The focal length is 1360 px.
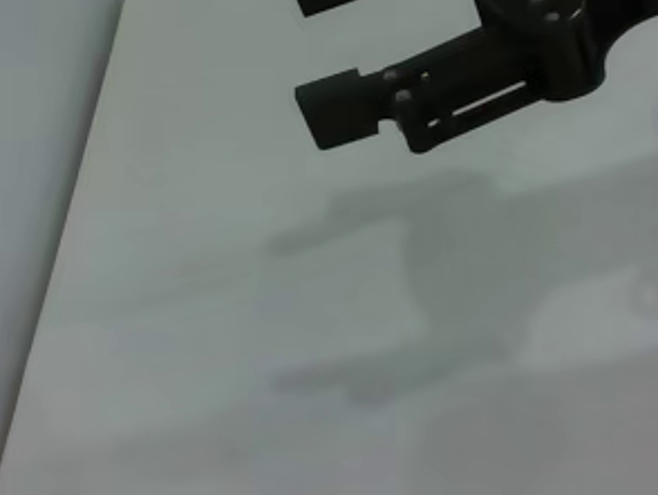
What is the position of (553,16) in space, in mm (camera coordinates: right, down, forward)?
(56, -57, 341)

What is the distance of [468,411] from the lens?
437mm

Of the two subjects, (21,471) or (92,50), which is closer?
(21,471)

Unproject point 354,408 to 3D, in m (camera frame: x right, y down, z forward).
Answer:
(0.008, 0.053, 0.451)

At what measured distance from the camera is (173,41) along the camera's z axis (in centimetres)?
62.9

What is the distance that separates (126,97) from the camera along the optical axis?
0.609 m

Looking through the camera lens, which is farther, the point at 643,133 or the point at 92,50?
the point at 92,50

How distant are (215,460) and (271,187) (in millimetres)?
127

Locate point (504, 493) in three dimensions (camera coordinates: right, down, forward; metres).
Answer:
(0.052, 0.073, 0.413)

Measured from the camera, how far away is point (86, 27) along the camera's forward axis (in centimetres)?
63.1

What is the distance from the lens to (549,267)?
46.7 centimetres

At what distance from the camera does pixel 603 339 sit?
440 millimetres

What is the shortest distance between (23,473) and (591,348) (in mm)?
198

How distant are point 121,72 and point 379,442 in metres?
0.258

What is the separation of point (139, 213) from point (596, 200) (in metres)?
0.183

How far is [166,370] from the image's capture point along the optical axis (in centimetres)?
48.8

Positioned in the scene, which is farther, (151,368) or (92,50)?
(92,50)

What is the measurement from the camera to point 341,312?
0.482m

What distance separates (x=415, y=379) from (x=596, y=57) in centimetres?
14.4

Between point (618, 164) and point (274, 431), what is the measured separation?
0.154 metres

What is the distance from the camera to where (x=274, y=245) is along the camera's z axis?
51.5 centimetres
